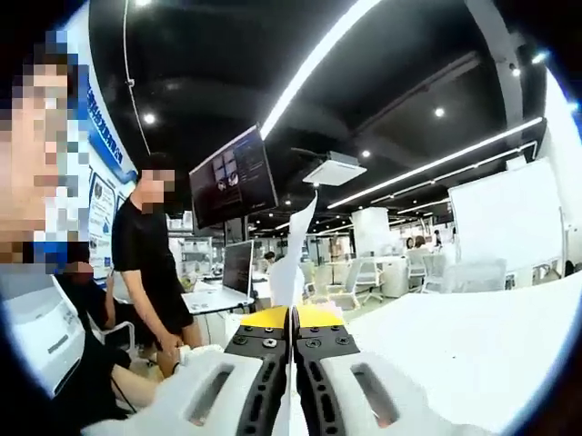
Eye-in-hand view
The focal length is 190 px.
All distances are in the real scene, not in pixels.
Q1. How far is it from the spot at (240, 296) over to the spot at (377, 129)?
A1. 309.9 cm.

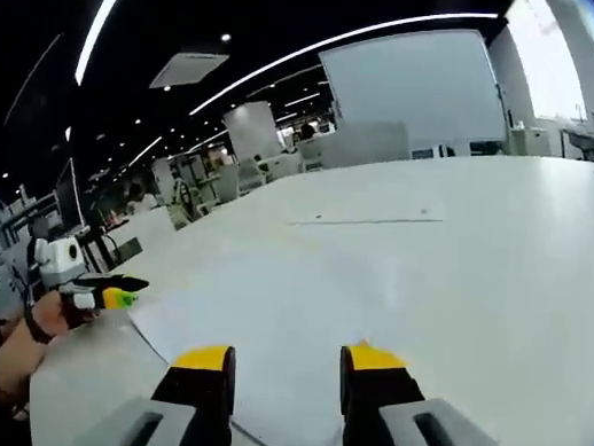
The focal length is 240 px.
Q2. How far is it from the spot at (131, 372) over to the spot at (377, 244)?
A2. 33.6 cm.

